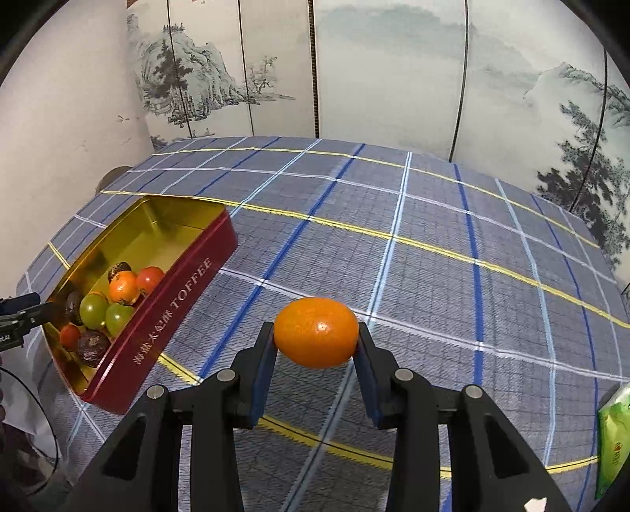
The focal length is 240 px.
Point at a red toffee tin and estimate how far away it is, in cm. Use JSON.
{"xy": [173, 311], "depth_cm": 18.6}
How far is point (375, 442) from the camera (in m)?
0.128
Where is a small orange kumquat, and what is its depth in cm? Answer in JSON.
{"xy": [316, 332], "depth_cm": 9.7}
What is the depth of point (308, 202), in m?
0.317
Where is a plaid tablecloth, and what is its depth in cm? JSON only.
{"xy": [413, 252], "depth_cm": 24.7}
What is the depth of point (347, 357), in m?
0.102
